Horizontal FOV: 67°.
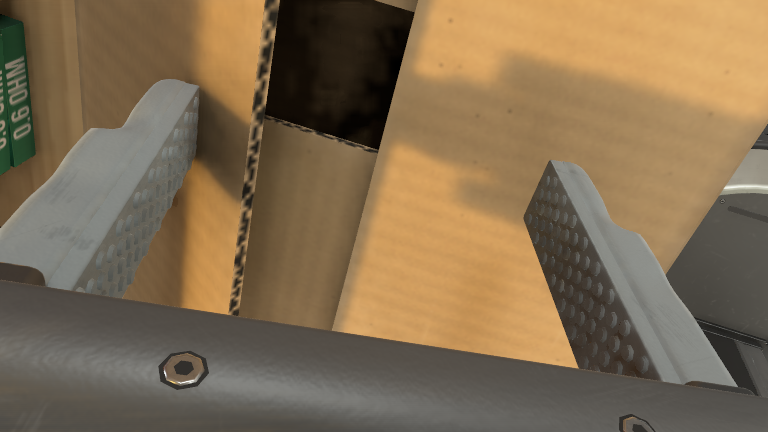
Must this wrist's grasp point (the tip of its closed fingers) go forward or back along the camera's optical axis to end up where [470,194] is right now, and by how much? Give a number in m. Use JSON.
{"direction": "forward", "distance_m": 0.045}

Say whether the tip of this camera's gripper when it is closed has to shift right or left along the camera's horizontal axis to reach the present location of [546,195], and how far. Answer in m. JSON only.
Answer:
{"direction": "right", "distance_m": 0.045}

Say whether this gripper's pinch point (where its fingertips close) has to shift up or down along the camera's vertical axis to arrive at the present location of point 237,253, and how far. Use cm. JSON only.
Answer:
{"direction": "down", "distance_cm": 2.5}

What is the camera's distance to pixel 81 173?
10.0cm

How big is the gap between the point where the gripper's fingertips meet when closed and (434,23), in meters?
0.05

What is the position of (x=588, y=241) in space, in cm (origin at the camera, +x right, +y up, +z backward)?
(4.4, -0.6, -12.5)

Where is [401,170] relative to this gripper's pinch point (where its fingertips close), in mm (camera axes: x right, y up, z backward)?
(9, 0, -45)

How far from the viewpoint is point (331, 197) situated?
214mm

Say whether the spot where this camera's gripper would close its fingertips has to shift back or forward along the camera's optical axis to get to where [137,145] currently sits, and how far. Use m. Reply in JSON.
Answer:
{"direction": "back", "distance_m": 0.041}

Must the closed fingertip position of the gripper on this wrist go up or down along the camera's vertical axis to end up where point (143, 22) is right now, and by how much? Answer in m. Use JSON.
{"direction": "up", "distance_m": 0.036}

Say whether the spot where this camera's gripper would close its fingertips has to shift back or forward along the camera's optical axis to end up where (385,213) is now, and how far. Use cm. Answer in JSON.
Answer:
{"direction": "forward", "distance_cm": 5.5}

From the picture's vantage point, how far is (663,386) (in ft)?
0.24

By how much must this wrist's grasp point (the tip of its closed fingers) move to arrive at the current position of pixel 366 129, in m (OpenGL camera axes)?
(-0.006, 0.028, -0.139)

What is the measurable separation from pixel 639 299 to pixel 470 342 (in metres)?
0.13

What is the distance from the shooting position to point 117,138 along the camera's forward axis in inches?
4.36

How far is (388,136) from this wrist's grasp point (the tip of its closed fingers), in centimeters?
4.1

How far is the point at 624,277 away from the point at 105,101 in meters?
0.17

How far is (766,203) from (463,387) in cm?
107.2

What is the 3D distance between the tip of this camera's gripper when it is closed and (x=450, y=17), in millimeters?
50

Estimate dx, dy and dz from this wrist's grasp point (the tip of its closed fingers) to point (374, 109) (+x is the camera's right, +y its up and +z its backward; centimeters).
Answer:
(-0.2, 3.7, -13.2)
